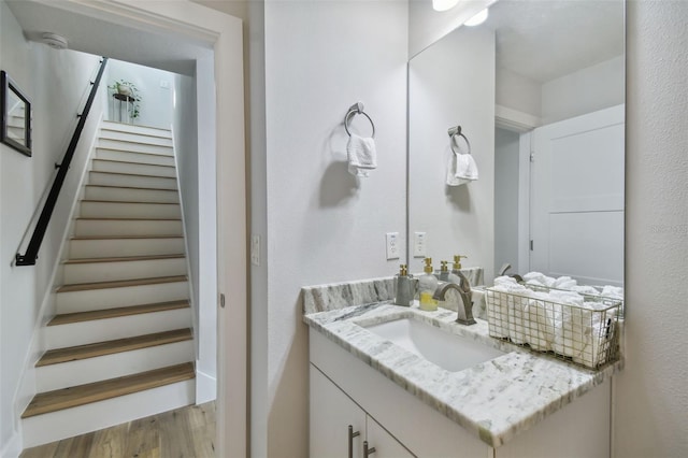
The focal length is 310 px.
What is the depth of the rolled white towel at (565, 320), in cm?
77.8
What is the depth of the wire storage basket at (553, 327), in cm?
80.2
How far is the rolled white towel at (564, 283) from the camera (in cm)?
94.7
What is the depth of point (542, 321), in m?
0.81
